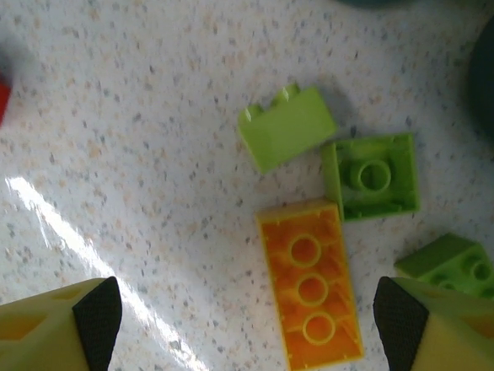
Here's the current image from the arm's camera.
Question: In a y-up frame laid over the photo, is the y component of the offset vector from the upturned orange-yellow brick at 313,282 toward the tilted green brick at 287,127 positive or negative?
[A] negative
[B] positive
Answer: [B]

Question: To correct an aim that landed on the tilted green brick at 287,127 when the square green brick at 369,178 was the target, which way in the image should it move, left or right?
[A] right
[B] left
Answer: [A]

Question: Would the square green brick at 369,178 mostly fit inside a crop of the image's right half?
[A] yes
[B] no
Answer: [A]

